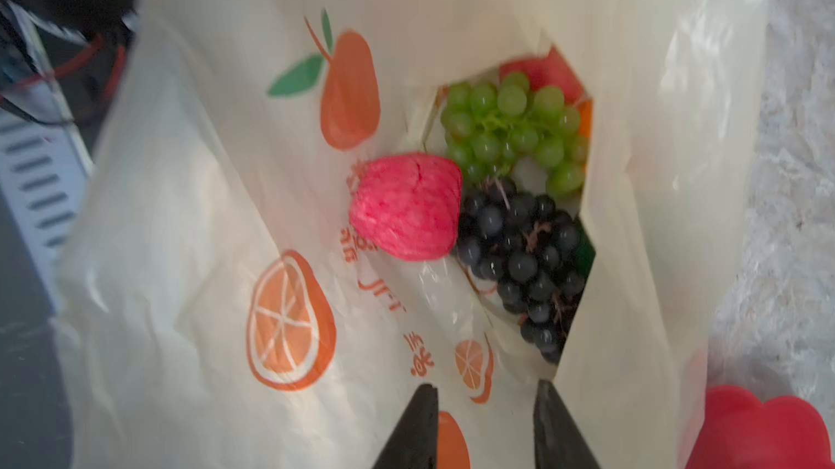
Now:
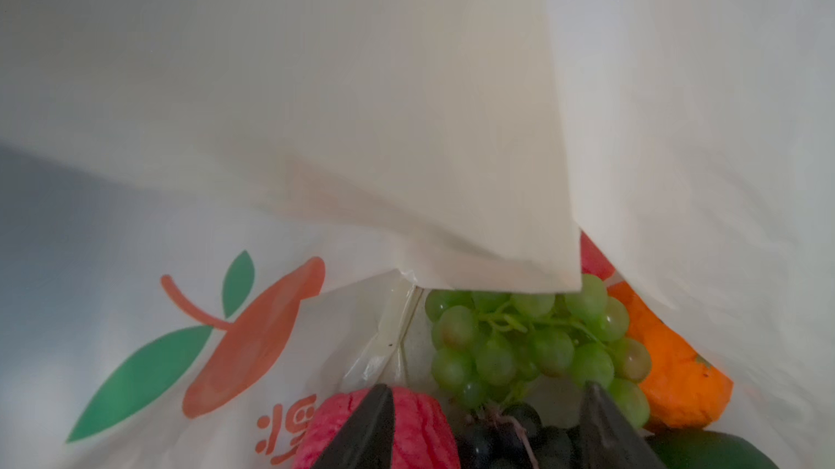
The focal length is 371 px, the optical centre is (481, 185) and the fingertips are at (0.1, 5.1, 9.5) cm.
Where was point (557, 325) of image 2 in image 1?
[529, 125]
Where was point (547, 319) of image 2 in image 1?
[523, 121]
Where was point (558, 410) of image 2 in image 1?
[527, 181]
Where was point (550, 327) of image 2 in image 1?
[524, 126]
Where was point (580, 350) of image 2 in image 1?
[543, 142]
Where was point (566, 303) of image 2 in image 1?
[536, 109]
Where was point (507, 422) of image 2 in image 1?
[493, 184]
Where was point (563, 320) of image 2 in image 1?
[534, 122]
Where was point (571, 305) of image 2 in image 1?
[539, 110]
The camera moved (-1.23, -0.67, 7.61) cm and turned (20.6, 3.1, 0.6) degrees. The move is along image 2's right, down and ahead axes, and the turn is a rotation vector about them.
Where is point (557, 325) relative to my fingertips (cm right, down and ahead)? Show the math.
Match in image 1: (529, 125)
Lens distortion: small, but non-square pixels can throw off triangulation
Depth by eye ≈ 15.7 cm
Right of the camera ≈ 3.2 cm
Down from the camera ≈ 5.5 cm
Offset = (right, down, depth) − fingertips = (3.2, 5.5, 15.7) − (0.1, 5.1, 9.5) = (3.1, 0.4, 6.2) cm
If I closed now, would that point be between the fingertips? no
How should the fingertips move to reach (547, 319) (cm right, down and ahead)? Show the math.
Match in image 1: (523, 121)
Lens distortion: small, but non-square pixels can throw off triangulation
Depth by eye ≈ 15.8 cm
Right of the camera ≈ 2.8 cm
Down from the camera ≈ 5.3 cm
Offset = (right, down, depth) − fingertips = (2.8, 5.3, 15.8) − (0.1, 5.1, 9.5) = (2.7, 0.2, 6.3) cm
If I closed now, would that point be between the fingertips? no
